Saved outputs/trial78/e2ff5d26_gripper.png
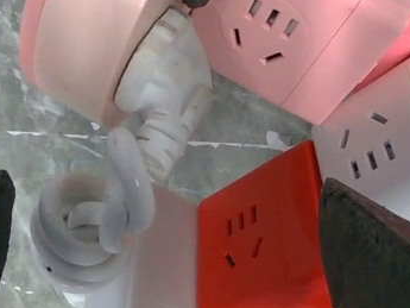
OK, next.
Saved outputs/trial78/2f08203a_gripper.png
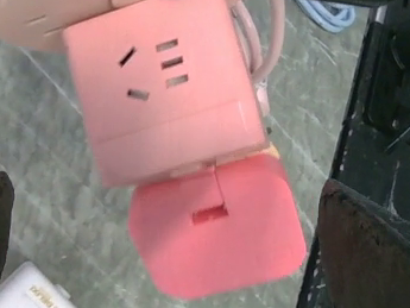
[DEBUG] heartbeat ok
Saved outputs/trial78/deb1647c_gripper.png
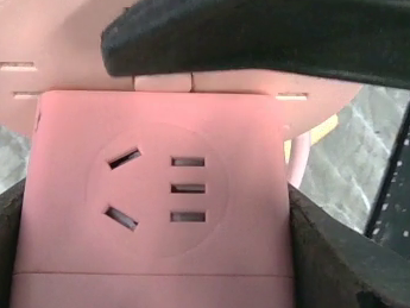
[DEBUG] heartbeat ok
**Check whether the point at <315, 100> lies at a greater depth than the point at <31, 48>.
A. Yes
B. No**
A. Yes

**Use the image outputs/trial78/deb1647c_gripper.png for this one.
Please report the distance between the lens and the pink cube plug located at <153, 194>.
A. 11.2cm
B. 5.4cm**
A. 11.2cm

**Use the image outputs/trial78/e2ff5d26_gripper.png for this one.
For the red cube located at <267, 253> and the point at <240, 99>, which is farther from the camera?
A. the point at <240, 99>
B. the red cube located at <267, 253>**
A. the point at <240, 99>

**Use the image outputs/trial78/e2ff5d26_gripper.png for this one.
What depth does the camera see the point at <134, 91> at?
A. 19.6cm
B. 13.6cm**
B. 13.6cm

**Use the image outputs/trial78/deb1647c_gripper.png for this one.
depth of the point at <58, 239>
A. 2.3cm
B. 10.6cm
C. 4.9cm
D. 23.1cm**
B. 10.6cm

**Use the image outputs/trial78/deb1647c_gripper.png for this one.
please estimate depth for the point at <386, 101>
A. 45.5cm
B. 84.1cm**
A. 45.5cm

